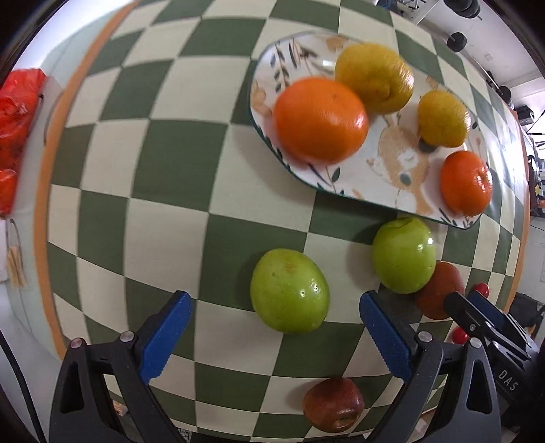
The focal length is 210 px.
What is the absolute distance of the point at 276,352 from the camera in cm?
17.1

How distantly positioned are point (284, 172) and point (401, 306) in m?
0.17

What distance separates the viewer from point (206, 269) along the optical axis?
160mm

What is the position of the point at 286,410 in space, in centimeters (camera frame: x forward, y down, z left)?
(18.2, 21.5, -1.5)

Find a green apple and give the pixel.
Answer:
(289, 294)

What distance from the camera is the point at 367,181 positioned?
5.77 inches

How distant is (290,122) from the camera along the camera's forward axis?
0.10 meters

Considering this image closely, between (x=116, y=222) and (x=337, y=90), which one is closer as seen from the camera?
(x=337, y=90)

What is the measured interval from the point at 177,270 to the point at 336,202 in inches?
5.58

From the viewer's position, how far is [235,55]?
0.14m

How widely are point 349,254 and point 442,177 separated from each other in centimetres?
11.6

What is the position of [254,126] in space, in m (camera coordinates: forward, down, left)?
(0.124, -0.068, 0.013)

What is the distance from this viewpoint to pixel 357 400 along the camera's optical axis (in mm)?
139

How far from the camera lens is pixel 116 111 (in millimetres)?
140

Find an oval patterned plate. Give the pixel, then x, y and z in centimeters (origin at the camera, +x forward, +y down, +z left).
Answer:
(391, 170), at (15.2, -5.1, -9.9)

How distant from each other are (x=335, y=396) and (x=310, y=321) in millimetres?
107

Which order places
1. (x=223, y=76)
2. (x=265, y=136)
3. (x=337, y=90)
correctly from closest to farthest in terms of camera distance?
1. (x=337, y=90)
2. (x=265, y=136)
3. (x=223, y=76)

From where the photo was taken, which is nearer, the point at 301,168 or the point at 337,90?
the point at 337,90

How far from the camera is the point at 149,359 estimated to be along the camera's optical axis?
58mm
